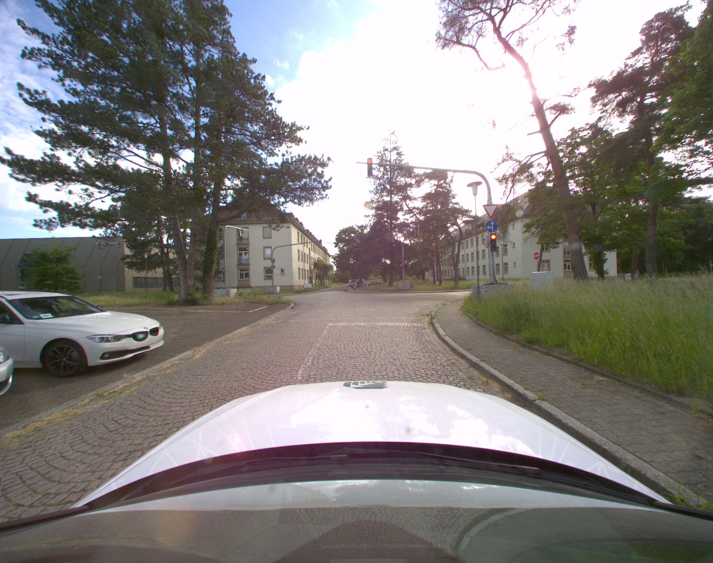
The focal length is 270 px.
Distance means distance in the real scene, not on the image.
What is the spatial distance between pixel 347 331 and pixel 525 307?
4.88 metres

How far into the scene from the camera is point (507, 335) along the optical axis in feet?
20.5

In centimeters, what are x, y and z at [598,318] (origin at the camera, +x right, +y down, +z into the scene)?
(427, 68, 480)

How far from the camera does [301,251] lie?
2093 inches

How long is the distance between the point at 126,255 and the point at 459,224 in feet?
154

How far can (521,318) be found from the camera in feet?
21.0

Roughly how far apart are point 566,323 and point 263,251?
45753 mm

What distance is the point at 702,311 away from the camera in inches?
147

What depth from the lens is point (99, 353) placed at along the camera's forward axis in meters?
4.75

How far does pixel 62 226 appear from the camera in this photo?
1419 centimetres

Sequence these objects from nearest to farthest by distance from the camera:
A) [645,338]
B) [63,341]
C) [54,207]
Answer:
[645,338]
[63,341]
[54,207]

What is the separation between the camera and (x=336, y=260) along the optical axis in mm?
54048

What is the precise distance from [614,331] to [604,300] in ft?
2.81

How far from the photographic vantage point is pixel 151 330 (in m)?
5.65

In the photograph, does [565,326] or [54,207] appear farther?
[54,207]

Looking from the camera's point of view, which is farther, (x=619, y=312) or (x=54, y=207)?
(x=54, y=207)

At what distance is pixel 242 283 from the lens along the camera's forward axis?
45.5m

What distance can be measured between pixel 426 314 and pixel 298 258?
41.3m

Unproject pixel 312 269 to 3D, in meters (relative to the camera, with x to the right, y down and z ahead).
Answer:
(-12.09, -2.62, 66.33)

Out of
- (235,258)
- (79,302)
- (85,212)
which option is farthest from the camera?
(235,258)

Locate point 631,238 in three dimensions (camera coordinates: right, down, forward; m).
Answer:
(20.32, -3.05, 20.07)

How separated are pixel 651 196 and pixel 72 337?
2361 centimetres

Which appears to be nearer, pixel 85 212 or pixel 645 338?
pixel 645 338
